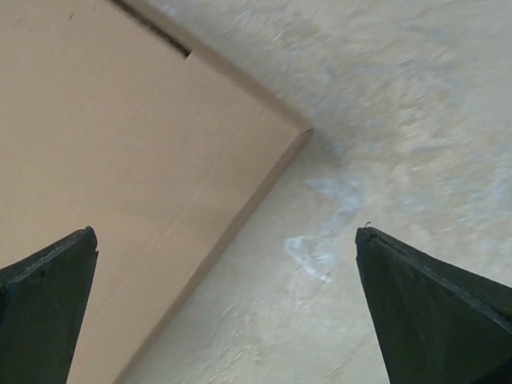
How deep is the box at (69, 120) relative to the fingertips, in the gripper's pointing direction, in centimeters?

6.9 cm

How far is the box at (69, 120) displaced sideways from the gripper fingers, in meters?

Left by 0.075 m

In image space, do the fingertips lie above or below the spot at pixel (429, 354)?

Above

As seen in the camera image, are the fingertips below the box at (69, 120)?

Yes

